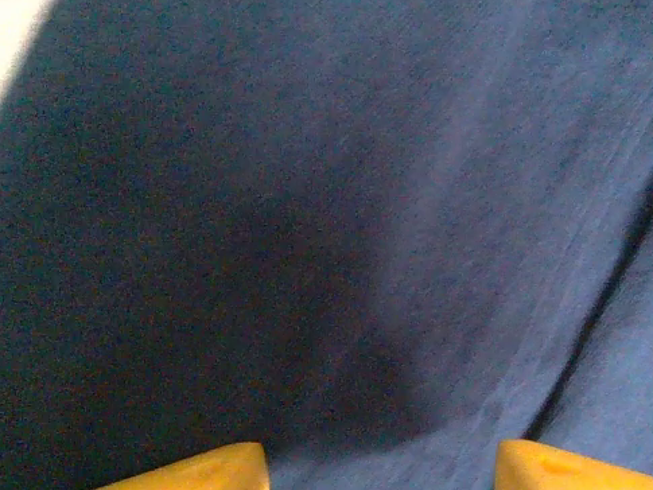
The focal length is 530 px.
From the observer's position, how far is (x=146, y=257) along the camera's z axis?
0.08 metres

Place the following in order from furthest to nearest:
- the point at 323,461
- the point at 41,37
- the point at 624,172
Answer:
the point at 624,172 → the point at 323,461 → the point at 41,37

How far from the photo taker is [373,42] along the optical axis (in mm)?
89

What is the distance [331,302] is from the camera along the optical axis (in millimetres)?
91

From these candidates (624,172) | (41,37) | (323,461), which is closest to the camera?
(41,37)

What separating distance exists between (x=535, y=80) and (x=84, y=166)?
8.3 centimetres

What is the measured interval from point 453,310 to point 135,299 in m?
0.06

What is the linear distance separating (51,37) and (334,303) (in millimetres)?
56

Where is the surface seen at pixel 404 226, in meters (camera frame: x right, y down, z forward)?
(0.014, -0.003, 0.095)

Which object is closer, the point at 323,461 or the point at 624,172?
the point at 323,461

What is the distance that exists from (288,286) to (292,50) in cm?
3.7

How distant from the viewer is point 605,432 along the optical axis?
0.12m

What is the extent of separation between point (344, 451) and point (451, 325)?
0.03m

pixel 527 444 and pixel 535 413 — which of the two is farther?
pixel 535 413

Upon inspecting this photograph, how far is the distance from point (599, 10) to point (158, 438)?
0.388ft

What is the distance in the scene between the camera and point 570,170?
10.9 centimetres

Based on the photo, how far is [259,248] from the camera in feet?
0.28

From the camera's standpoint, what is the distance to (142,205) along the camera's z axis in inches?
3.17

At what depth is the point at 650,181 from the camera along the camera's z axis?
11.8 centimetres

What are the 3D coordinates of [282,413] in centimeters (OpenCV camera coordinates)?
(-0.8, 2.9, 9.0)

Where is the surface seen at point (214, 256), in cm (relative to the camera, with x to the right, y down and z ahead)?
(-1.7, 0.2, 8.3)

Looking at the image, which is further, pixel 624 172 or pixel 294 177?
pixel 624 172

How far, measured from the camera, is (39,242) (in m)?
0.08
